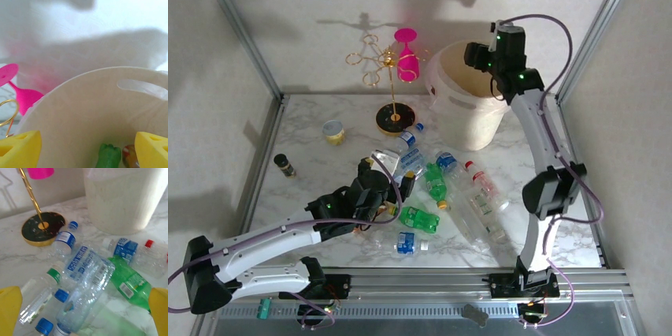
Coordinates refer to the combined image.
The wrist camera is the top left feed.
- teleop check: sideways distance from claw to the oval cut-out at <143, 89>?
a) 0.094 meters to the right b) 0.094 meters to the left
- a)
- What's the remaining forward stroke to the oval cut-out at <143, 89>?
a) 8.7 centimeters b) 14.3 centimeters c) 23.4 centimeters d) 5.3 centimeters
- b)
